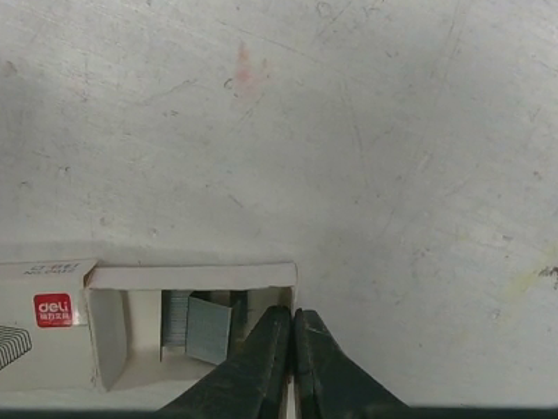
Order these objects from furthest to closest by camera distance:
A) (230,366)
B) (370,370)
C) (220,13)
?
(370,370) → (220,13) → (230,366)

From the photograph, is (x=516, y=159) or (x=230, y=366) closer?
(x=230, y=366)

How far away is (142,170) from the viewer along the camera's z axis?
0.448ft

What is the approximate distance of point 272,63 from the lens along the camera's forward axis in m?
0.13

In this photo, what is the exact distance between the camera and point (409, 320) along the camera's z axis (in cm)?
15.4

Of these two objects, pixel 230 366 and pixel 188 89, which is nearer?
pixel 230 366

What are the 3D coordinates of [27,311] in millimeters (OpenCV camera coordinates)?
(-60, 24, 132)

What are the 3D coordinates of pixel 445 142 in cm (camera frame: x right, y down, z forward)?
(4.2, -1.7, 13.6)

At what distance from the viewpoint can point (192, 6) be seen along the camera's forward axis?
0.407ft

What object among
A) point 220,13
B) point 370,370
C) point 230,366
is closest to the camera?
point 230,366

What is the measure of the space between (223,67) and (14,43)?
46 millimetres

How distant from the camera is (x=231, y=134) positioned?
0.13 meters

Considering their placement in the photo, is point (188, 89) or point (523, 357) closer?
point (188, 89)

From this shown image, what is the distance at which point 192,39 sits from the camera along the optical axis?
126 mm

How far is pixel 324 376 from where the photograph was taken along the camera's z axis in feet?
0.30

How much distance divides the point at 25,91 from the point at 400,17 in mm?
87

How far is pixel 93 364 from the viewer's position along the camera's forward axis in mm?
135

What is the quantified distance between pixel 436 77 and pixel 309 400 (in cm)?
8.3

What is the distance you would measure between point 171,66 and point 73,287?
2.25 inches

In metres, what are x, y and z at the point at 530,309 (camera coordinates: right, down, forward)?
(0.073, 0.029, 0.154)

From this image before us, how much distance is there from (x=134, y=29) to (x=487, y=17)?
0.262 ft

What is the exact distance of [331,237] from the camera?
144mm

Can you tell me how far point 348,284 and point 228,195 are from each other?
0.04 m
